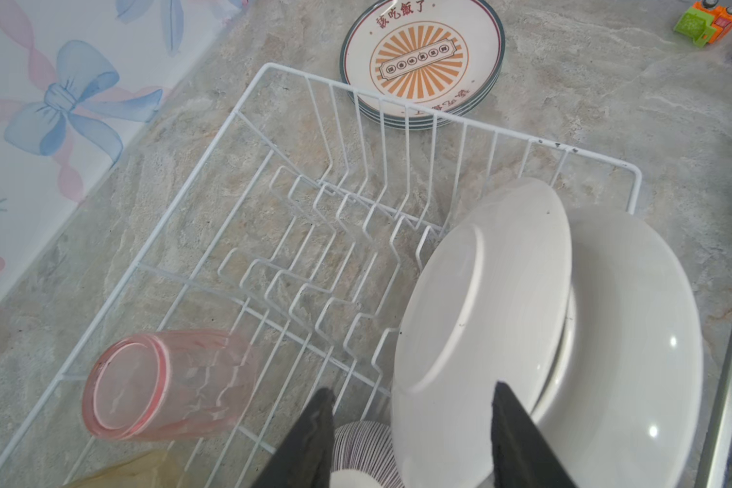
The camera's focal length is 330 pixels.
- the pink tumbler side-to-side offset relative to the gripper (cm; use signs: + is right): -16.1
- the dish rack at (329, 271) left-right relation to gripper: left
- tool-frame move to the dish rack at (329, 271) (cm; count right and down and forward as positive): -7.8, 11.8, 22.9
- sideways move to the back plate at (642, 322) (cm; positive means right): 10.5
